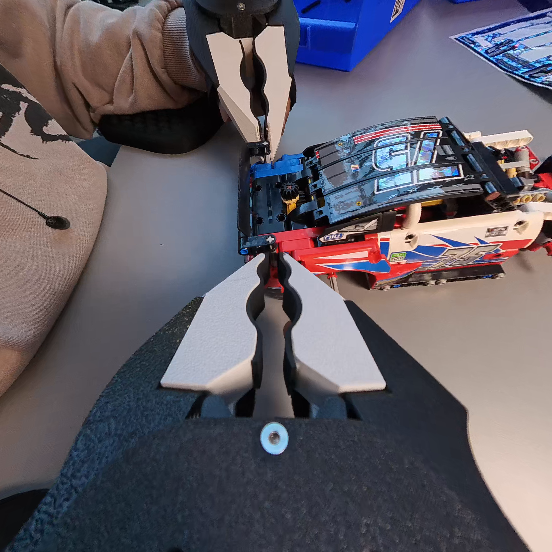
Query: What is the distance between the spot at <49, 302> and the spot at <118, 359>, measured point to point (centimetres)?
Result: Roughly 8.1 cm
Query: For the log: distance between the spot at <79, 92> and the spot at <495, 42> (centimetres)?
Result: Roughly 55.3 cm
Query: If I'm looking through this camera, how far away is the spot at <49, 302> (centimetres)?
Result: Roughly 19.5 cm
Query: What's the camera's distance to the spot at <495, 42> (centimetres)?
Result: Roughly 30.8 cm
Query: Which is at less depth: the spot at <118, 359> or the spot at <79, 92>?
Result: The spot at <118, 359>
